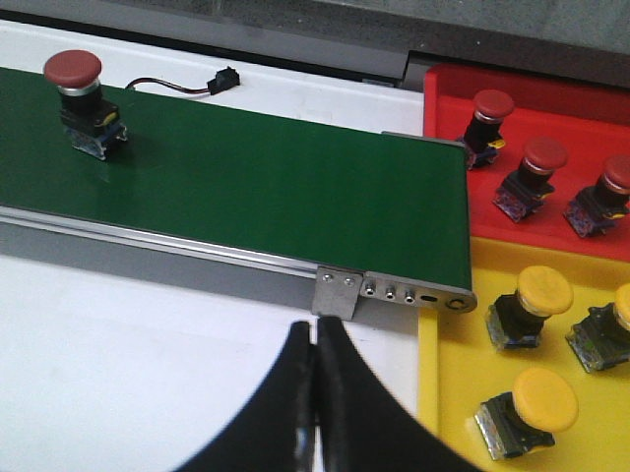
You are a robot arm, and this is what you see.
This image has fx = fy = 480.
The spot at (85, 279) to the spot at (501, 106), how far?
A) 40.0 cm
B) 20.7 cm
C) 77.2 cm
A

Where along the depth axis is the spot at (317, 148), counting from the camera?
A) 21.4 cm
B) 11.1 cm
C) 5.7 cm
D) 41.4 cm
D

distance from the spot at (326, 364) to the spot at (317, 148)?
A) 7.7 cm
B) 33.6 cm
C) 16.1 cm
B

